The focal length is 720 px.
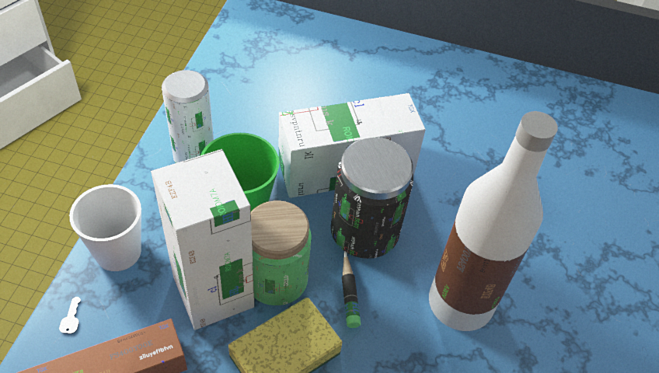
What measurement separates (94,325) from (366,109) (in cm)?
39.9

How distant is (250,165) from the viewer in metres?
0.880

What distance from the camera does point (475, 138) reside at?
98.0 centimetres

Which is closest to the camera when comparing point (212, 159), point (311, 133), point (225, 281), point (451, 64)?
point (212, 159)

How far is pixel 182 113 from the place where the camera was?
821mm

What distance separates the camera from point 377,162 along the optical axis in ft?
2.530

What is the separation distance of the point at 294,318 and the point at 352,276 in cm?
9.1

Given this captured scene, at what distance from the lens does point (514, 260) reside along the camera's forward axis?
0.689 m

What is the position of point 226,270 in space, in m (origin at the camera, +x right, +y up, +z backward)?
(-0.103, -0.083, -0.714)

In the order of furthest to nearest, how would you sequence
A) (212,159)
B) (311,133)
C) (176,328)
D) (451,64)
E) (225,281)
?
1. (451,64)
2. (311,133)
3. (176,328)
4. (225,281)
5. (212,159)

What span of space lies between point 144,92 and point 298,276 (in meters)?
1.269

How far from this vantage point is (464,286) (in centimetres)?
73.3

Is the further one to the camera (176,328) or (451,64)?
(451,64)

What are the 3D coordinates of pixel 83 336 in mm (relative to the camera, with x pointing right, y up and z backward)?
(-264, -161, -768)

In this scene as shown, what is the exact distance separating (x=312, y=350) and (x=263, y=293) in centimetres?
8.6

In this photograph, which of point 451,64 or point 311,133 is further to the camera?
point 451,64

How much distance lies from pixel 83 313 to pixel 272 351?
21.7cm

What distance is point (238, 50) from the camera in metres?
1.056

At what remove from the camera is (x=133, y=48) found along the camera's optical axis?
1996 millimetres

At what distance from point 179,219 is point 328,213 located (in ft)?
0.940

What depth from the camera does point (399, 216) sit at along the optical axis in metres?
0.796

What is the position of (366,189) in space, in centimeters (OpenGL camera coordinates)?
(3.9, -0.4, -74.9)

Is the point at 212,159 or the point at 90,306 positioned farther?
the point at 90,306
